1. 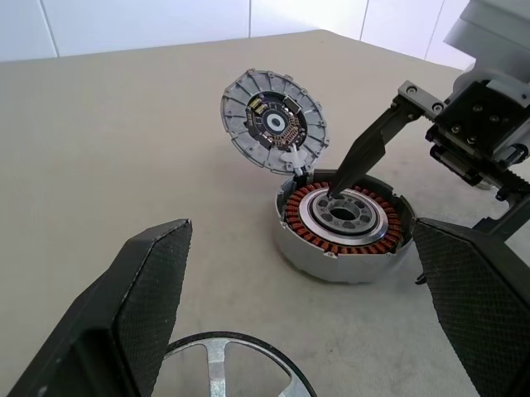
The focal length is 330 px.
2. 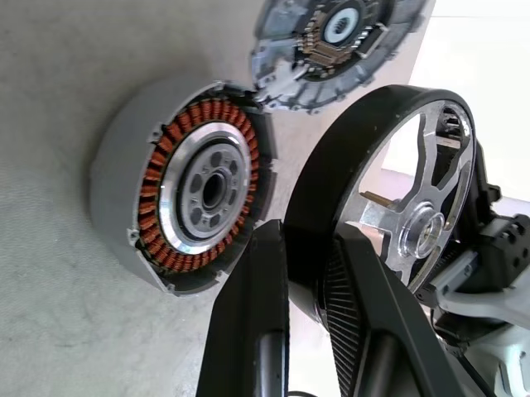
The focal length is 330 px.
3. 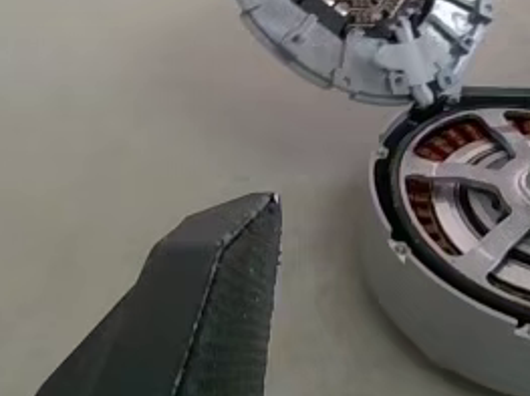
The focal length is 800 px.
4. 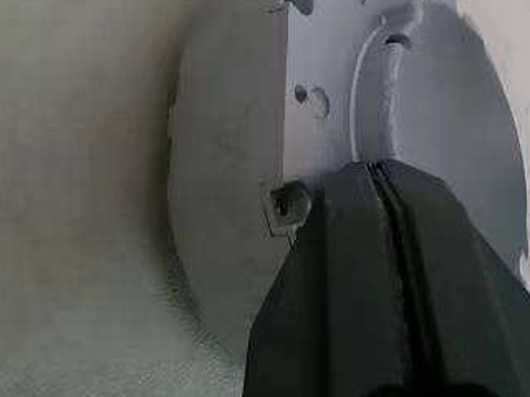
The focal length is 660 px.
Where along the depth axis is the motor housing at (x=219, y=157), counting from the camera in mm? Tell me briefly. The camera is 107 millimeters from the motor housing at (x=219, y=157).
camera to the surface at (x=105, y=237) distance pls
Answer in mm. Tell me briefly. Roughly 119 millimeters.
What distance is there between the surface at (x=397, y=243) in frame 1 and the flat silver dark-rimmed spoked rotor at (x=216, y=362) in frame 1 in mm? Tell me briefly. Best guess: 141 millimeters.
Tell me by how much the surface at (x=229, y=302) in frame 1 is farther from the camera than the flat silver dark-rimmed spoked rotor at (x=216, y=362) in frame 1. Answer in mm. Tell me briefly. Roughly 80 millimeters.
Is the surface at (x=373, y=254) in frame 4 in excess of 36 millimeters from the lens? Yes.
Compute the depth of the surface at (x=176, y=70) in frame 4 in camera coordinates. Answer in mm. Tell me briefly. 133 millimeters, roughly.
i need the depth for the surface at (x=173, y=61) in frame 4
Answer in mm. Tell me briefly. It's about 133 millimeters away.
